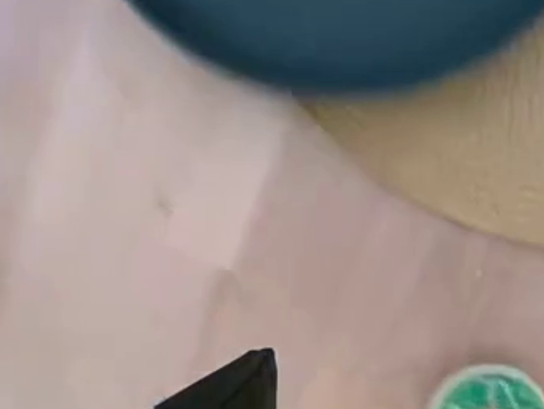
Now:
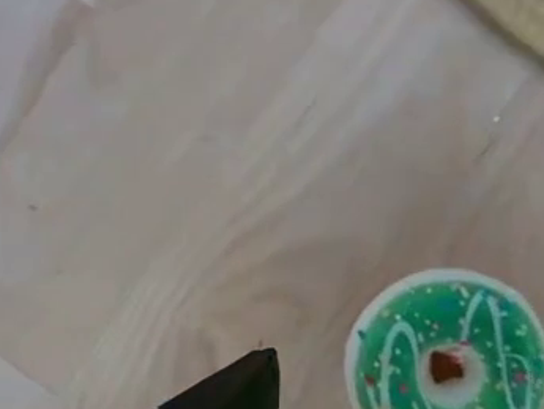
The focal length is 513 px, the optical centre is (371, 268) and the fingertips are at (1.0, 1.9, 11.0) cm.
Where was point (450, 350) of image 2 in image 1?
out of view
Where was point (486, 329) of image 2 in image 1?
[504, 398]
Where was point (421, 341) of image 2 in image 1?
out of view
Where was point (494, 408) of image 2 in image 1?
out of view
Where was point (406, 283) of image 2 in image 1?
[451, 382]
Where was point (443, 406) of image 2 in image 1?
out of view
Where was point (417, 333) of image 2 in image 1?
out of view
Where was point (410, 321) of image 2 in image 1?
[460, 404]
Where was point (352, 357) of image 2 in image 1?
out of view
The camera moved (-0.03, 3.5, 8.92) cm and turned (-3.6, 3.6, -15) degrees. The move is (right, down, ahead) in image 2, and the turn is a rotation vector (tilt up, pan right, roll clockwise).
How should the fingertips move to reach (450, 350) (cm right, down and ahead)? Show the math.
Same point in image 1: out of view, so can't triangulate
Depth ≈ 11.9 cm
Right of the camera = (x - centre x) * depth / focal length = (450 - 371) * 11.9 / 513 = 1.8 cm
Down from the camera = (y - centre y) * depth / focal length = (350 - 268) * 11.9 / 513 = 1.9 cm
Offset = (right, down, depth) - fingertips = (1.8, 1.9, 11.9) - (1.0, 1.9, 11.0) = (0.8, 0.0, 0.9) cm
Between the fingers? maybe
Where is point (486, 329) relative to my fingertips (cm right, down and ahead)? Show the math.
Same point in image 1: (504, 398)
Lens distortion: small
With the camera's turn undone = (504, 398) rotated by (3.6, -3.6, 15) degrees = (436, 388)
Shift in y = 388 - 329 = 59 px
Pixels from centre = 388 - 268 = 120 px
Depth = (focal length * move down - pixels from centre * move ahead) / shift = (513 * 3.5 - 120 * 8.92) / 59 = (1795.5 - 1070.4) / 59 = 725.1 / 59 = 12.3 cm
Right of the camera = (x - centre x) * depth / focal length = (486 - 371) * 12.3 / 513 = 2.8 cm
Down from the camera = (y - centre y) * depth / focal length = (329 - 268) * 12.3 / 513 = 1.5 cm
Offset = (right, down, depth) - fingertips = (2.8, 1.5, 12.3) - (1.0, 1.9, 11.0) = (1.8, -0.4, 1.3) cm
Between the fingers? no
